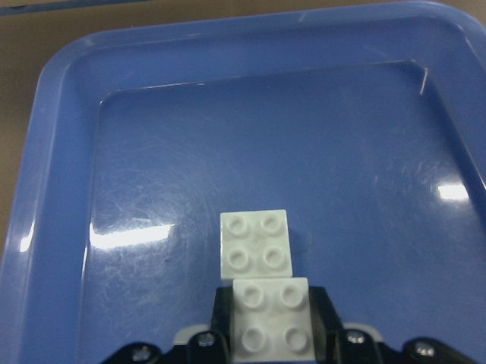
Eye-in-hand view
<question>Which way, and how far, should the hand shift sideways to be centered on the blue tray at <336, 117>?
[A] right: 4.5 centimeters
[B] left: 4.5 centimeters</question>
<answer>[A]</answer>
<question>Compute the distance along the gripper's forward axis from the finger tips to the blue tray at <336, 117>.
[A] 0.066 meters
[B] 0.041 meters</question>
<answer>[A]</answer>
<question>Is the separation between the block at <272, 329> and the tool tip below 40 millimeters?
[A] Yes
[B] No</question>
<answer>[A]</answer>
